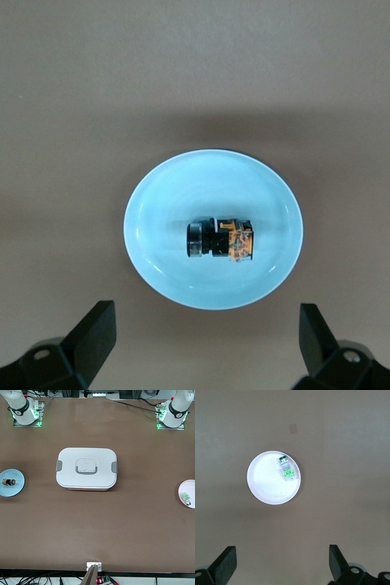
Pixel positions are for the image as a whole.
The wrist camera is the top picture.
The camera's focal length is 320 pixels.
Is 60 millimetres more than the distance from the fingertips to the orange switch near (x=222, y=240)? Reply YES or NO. NO
